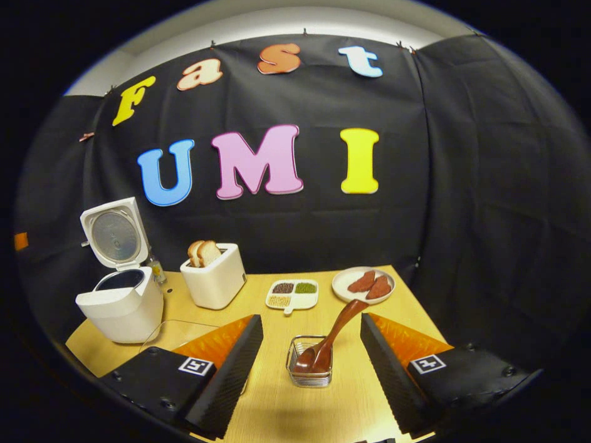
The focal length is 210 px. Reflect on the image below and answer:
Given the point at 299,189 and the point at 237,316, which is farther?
the point at 299,189

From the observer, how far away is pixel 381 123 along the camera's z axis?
71.4cm

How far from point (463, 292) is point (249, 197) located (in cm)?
100.9

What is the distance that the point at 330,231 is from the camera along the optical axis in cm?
82.1

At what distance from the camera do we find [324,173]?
765mm

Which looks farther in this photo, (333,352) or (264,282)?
(264,282)

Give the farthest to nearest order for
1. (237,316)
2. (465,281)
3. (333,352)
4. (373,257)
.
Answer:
1. (373,257)
2. (465,281)
3. (237,316)
4. (333,352)

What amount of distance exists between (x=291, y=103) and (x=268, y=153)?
10.66 inches

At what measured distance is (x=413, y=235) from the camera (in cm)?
83.5

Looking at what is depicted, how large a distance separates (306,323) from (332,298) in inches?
5.10

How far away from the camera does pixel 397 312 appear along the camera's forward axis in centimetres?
41.9

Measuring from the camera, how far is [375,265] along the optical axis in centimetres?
86.4

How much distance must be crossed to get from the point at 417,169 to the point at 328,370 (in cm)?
91.0

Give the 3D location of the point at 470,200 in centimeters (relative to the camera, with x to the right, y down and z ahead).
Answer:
(69.6, -10.3, 56.8)

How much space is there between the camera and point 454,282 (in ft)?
2.057

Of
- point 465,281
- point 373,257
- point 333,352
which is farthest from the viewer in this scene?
point 373,257

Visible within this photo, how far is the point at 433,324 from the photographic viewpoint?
33.2cm

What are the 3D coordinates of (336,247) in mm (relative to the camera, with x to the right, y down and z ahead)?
(173, 128, 839)

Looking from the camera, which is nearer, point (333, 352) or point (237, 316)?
point (333, 352)

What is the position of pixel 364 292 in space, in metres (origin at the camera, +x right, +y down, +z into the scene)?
(0.202, 0.241, 0.536)

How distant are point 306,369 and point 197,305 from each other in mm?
472

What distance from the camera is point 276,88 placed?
26.40 inches

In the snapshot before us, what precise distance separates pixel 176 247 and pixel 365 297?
83.7 centimetres
